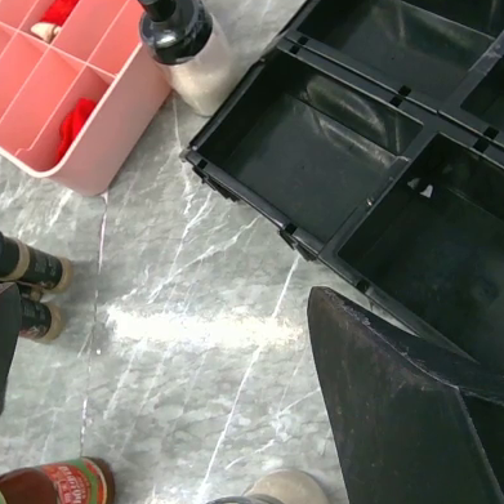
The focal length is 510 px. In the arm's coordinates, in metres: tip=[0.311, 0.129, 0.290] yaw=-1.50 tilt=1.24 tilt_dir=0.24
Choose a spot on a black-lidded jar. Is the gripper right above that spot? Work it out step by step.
Black-lidded jar: at (4, 258)
Where the gripper would land: (332, 365)
Offset right in the image ~ -0.243 m
Offset up in the image ~ 0.087 m
Image right, in the arm's axes = (cos(yaw), sin(yaw)) = (cos(-1.50), sin(-1.50)) = (0.071, -0.997)
Image up, in the arm's axes = (-sin(yaw), cos(yaw)) = (0.997, 0.071)
Move = offset right * image right + offset up * image up = -0.243 * (0.071, -0.997) + 0.087 * (0.997, 0.071) = (0.069, 0.248) m
Goal = tip + move = (0.311, 0.129) + (0.069, 0.248) = (0.380, 0.377) m
Length of the move = sqrt(0.069**2 + 0.248**2) = 0.257 m
Lined up (within 0.02 m)? 0.257 >= 0.02, so no
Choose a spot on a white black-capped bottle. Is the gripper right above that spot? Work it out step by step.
White black-capped bottle: at (184, 39)
Where the gripper would land: (332, 365)
Offset right in the image ~ -0.071 m
Offset up in the image ~ 0.244 m
Image right, in the arm's axes = (cos(yaw), sin(yaw)) = (cos(-1.50), sin(-1.50)) = (0.071, -0.997)
Image up, in the arm's axes = (-sin(yaw), cos(yaw)) = (0.997, 0.071)
Move = offset right * image right + offset up * image up = -0.071 * (0.071, -0.997) + 0.244 * (0.997, 0.071) = (0.238, 0.088) m
Goal = tip + move = (0.311, 0.129) + (0.238, 0.088) = (0.549, 0.217) m
Length of the move = sqrt(0.238**2 + 0.088**2) = 0.254 m
Lined up (within 0.02 m)? 0.254 >= 0.02, so no
